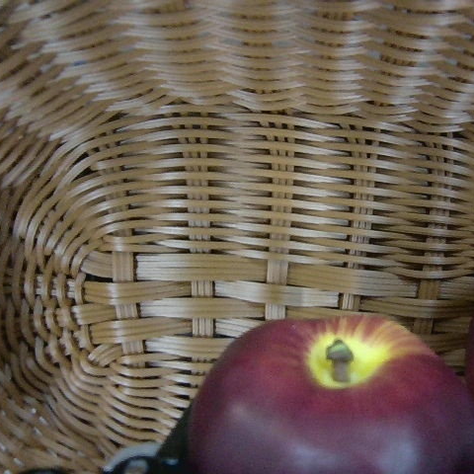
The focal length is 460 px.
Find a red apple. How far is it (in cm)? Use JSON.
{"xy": [339, 395], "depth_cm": 11.1}
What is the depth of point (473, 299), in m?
0.207
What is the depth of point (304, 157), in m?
0.192
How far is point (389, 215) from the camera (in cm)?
19.6
